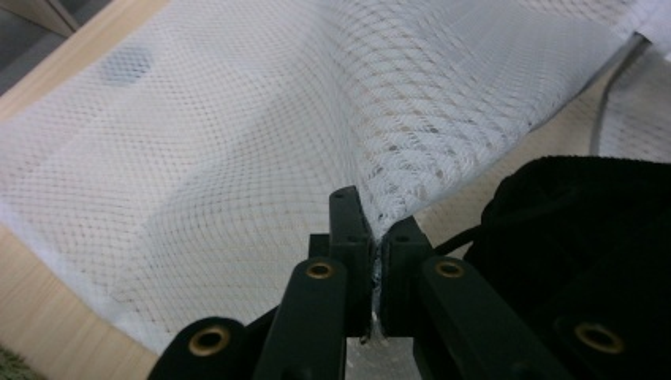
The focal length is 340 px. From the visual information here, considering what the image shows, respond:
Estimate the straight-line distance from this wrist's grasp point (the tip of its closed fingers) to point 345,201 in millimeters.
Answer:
13

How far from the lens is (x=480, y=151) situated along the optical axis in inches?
4.32

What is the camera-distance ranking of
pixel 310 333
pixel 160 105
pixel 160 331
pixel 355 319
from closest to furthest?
pixel 310 333
pixel 355 319
pixel 160 331
pixel 160 105

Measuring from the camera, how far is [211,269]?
221 mm

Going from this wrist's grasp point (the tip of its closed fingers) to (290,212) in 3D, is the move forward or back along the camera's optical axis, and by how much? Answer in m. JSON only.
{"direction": "forward", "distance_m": 0.114}

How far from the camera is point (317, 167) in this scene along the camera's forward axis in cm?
24.0

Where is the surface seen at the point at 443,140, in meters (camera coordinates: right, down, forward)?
(0.034, -0.016, 0.107)

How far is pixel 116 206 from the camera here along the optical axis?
251 millimetres

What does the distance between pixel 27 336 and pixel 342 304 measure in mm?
261

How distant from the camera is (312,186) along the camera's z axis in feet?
0.768

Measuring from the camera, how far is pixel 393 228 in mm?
88

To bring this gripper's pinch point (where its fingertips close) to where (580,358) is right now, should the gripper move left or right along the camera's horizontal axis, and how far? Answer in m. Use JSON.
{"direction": "right", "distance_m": 0.026}

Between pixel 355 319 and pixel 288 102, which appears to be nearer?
pixel 355 319

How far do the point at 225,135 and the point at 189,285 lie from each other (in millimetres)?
118

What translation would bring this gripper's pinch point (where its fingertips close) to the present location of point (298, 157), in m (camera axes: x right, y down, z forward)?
(-0.037, -0.031, 0.135)

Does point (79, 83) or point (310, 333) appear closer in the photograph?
point (310, 333)

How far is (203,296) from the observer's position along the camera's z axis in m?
0.215

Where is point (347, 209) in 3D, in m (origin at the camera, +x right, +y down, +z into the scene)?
(0.003, 0.005, 0.096)

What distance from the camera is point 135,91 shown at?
0.987 ft

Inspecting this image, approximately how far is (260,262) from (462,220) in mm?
134

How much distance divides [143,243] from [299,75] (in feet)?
0.579

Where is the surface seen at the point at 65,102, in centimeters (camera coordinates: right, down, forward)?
(-23.7, -7.8, 29.9)

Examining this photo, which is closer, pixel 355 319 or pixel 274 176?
pixel 355 319

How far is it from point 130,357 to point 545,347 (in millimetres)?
235

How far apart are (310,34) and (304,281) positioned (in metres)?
0.291

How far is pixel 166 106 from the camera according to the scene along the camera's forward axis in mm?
290

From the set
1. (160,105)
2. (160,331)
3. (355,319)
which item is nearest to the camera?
(355,319)
